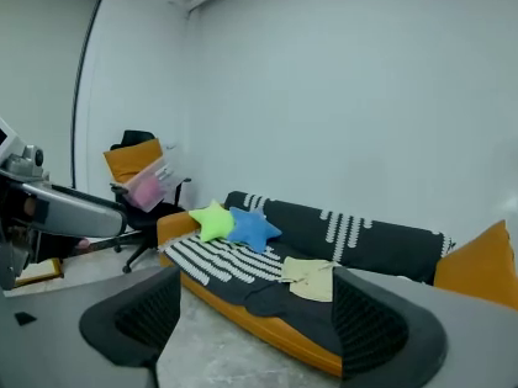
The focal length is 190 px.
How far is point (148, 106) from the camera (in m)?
1.657
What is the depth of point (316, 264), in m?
0.954
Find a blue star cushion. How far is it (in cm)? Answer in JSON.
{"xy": [253, 229], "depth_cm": 112.8}
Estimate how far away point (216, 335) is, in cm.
83.7
